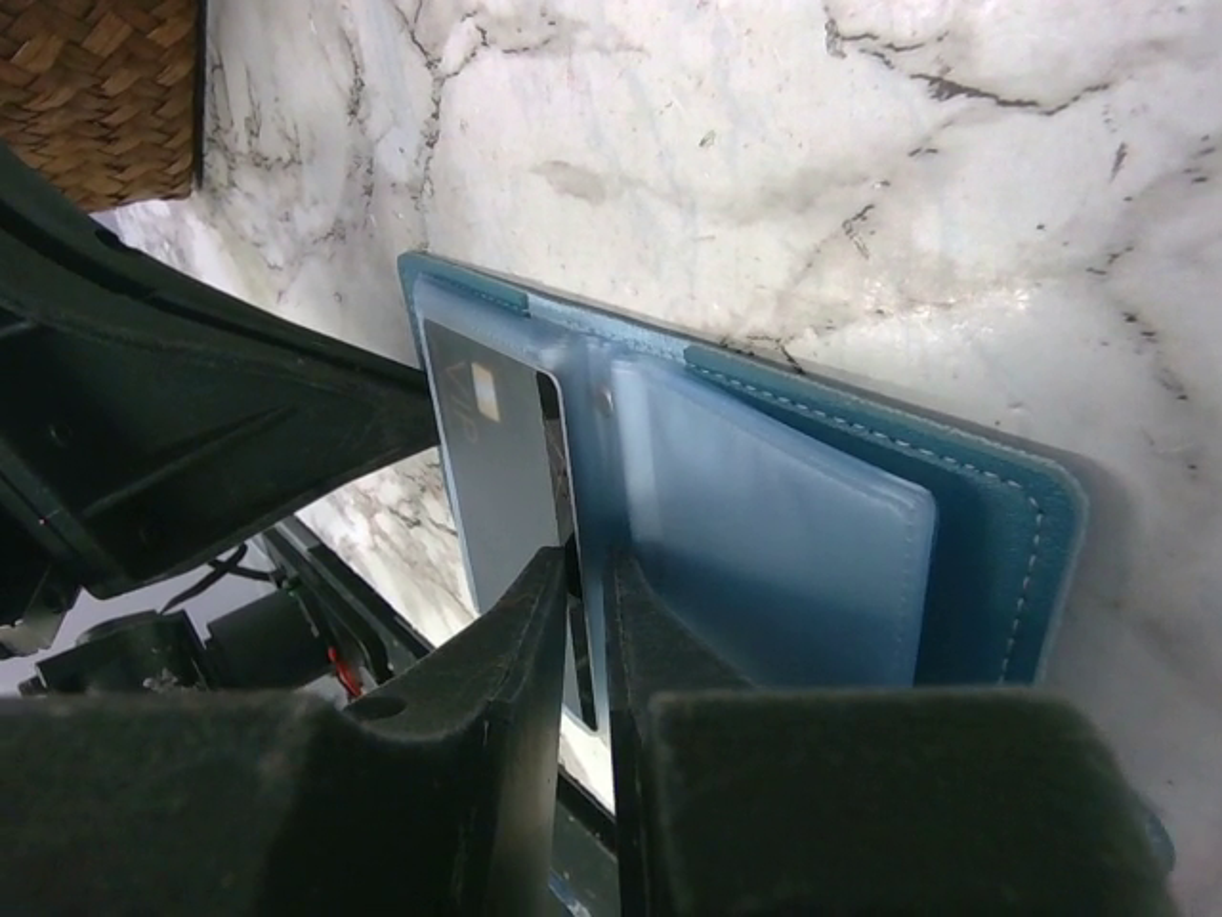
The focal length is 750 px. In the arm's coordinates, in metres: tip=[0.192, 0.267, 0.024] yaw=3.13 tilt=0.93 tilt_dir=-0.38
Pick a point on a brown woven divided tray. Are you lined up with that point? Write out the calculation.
Brown woven divided tray: at (96, 71)
Where the gripper would land if it went straight down: (630, 538)
Offset right in the image ~ -0.206 m
Offset up in the image ~ 0.076 m
Image right, in the arm's axes = (cos(yaw), sin(yaw)) = (cos(3.13), sin(3.13)) = (-1.000, 0.012)
Image up, in the arm's axes = (-sin(yaw), cos(yaw)) = (-0.012, -1.000)
Move = offset right * image right + offset up * image up = -0.206 * (-1.000, 0.012) + 0.076 * (-0.012, -1.000) = (0.205, -0.078) m
Goal = tip + move = (0.192, 0.267) + (0.205, -0.078) = (0.397, 0.189) m
Distance to move = sqrt(0.205**2 + (-0.078)**2) = 0.219 m
Lined up (within 0.02 m)? 0.219 >= 0.02, so no
